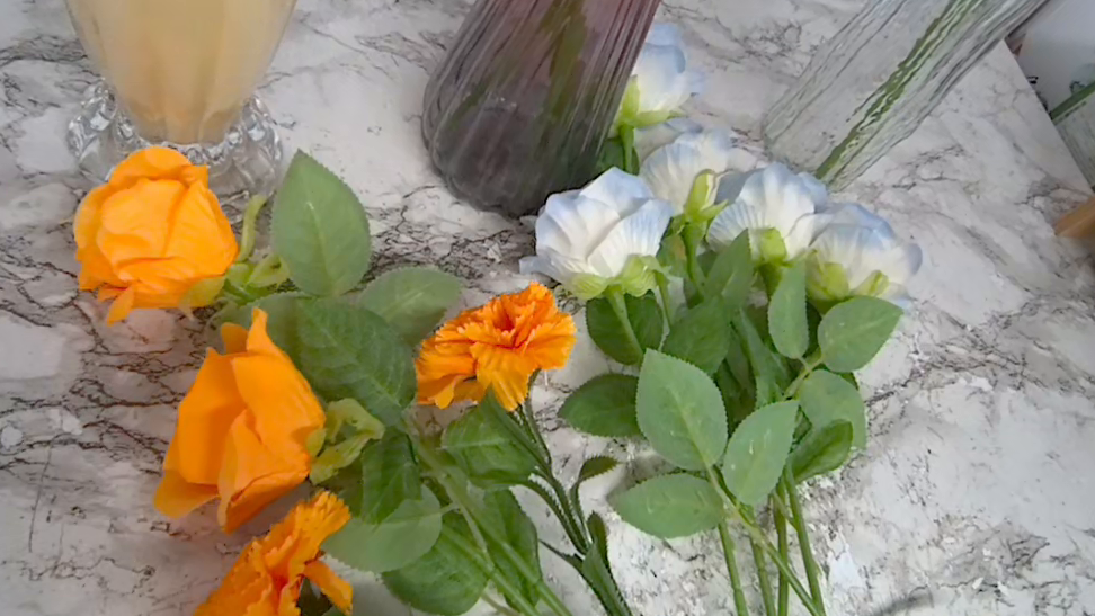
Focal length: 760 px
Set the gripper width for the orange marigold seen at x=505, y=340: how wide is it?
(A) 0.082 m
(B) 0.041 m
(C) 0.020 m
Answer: (B)
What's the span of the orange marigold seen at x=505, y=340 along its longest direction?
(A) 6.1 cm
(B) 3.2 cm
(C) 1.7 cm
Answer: (A)
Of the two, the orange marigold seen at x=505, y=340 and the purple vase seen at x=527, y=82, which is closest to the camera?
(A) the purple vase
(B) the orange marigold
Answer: (B)
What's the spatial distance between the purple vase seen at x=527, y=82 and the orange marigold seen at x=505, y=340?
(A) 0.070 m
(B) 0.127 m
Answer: (B)
